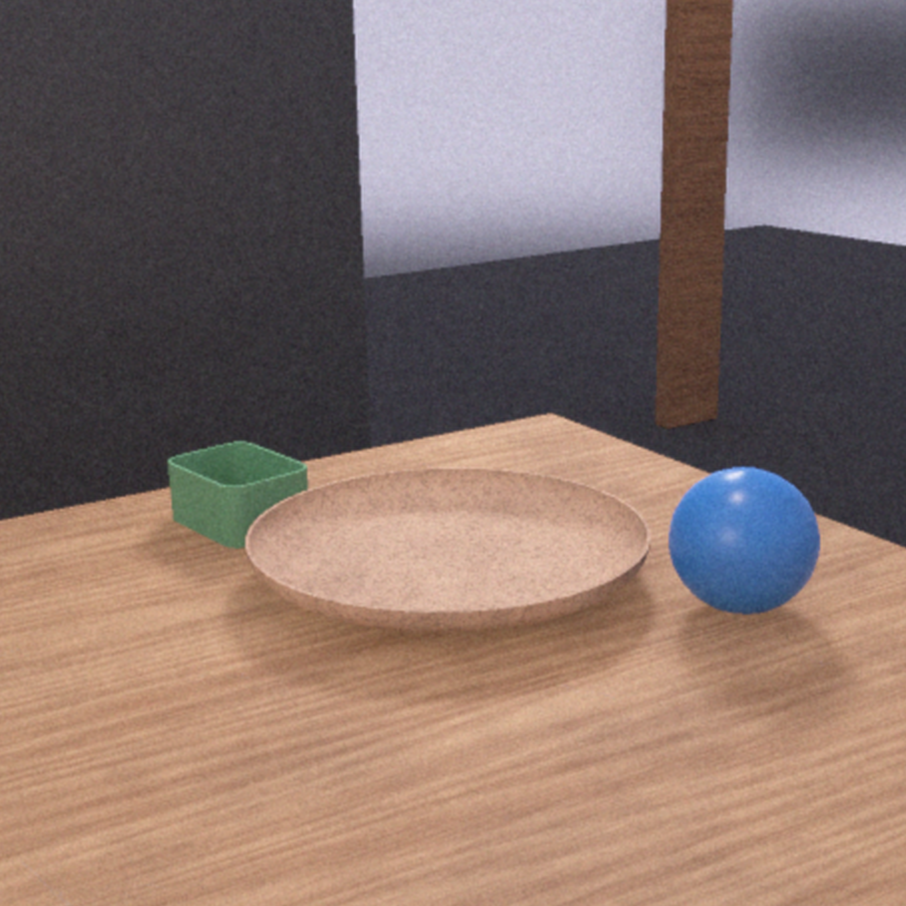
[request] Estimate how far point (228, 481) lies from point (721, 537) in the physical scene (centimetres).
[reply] around 31 cm
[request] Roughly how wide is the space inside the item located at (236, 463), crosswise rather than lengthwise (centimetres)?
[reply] around 5 cm
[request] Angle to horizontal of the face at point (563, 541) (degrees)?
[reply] around 0°
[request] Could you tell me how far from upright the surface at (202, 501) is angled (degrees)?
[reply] around 0°
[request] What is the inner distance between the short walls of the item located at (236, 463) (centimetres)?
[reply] around 7 cm
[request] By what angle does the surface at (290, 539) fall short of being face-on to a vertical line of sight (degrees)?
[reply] around 28°
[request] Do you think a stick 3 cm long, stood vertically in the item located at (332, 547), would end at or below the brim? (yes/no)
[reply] no
